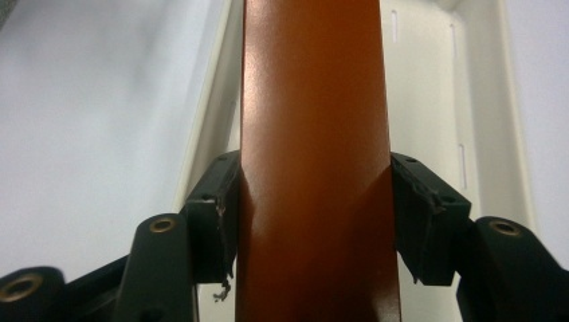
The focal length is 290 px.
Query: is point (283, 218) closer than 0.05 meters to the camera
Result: No.
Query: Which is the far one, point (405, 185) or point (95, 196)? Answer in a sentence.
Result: Ranking point (405, 185) and point (95, 196) by depth, the farther comes out as point (95, 196).
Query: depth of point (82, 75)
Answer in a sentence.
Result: The depth of point (82, 75) is 0.195 meters.
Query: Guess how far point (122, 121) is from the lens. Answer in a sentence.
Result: From where the picture was taken, point (122, 121) is about 0.190 meters away.
